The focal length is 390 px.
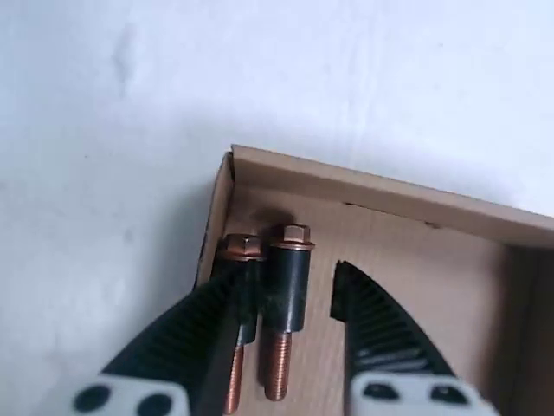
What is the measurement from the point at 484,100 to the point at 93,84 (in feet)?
0.565

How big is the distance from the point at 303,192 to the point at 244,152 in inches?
1.86

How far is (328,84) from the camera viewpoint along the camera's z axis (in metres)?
0.172

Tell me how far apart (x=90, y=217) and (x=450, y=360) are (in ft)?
0.547

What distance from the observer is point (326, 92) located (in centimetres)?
17.2

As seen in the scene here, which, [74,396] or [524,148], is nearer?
[74,396]

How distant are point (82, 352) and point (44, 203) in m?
0.062

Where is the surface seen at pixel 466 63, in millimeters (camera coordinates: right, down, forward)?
(84, -67, 181)

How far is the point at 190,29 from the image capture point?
16.5cm

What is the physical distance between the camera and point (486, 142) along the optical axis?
0.597 feet

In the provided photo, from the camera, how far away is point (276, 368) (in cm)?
15.6

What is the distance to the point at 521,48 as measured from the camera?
0.606 feet

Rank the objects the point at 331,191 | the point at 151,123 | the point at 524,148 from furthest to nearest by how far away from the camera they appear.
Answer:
the point at 524,148
the point at 151,123
the point at 331,191

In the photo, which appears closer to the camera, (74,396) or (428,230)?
(74,396)

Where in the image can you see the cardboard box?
(390, 203)

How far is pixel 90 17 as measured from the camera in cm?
16.1

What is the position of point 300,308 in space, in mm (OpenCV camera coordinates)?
(6, 39, 152)

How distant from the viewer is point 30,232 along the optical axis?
0.514ft
